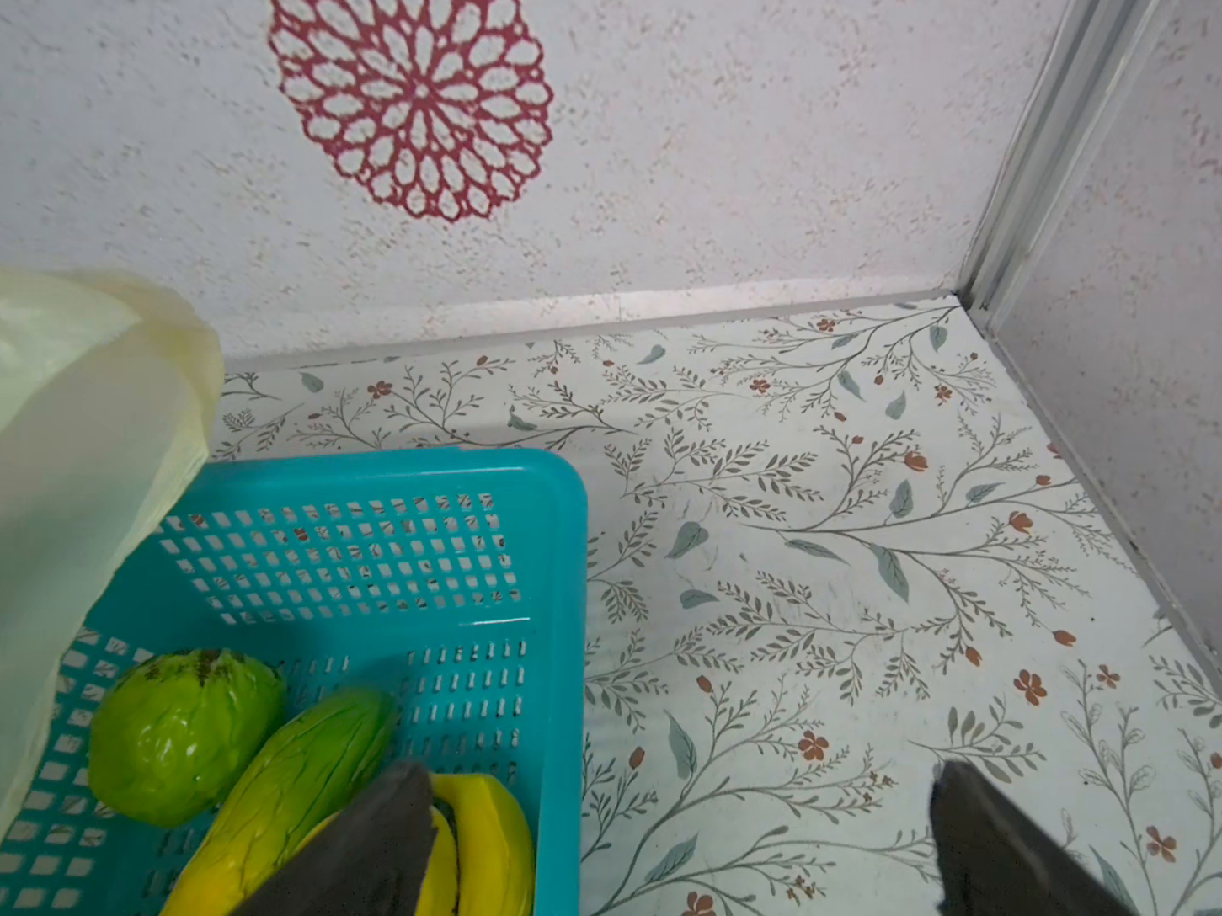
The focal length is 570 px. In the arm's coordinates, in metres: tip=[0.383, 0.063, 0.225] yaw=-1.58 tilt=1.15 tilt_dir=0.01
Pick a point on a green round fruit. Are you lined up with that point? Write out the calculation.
Green round fruit: at (192, 711)
Going straight down, the gripper lands at: (696, 900)
Gap right in the picture ≈ -0.215 m
Gap up in the picture ≈ 0.059 m
Picture right, in the arm's axes = (cos(yaw), sin(yaw)) = (cos(-1.58), sin(-1.58)) = (-0.009, -1.000)
Picture up, in the arm's axes = (-sin(yaw), cos(yaw)) = (1.000, -0.009)
Move = gap right × picture right + gap up × picture up = -0.215 × (-0.009, -1.000) + 0.059 × (1.000, -0.009) = (0.061, 0.214) m
Target = tip + move = (0.383, 0.063) + (0.061, 0.214) = (0.444, 0.277) m
Distance to move = √(0.061² + 0.214²) = 0.223 m
Lined up (within 0.02 m)? 0.223 ≥ 0.02, so no
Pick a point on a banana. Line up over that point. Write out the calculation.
Banana: at (495, 838)
Going straight down, the gripper lands at: (696, 900)
Gap right in the picture ≈ -0.086 m
Gap up in the picture ≈ 0.019 m
Picture right, in the arm's axes = (cos(yaw), sin(yaw)) = (cos(-1.58), sin(-1.58)) = (-0.009, -1.000)
Picture up, in the arm's axes = (-sin(yaw), cos(yaw)) = (1.000, -0.009)
Move = gap right × picture right + gap up × picture up = -0.086 × (-0.009, -1.000) + 0.019 × (1.000, -0.009) = (0.020, 0.086) m
Target = tip + move = (0.383, 0.063) + (0.020, 0.086) = (0.403, 0.149) m
Distance to move = √(0.020² + 0.086²) = 0.088 m
Lined up before the move (within 0.02 m)? 0.088 ≥ 0.02, so no
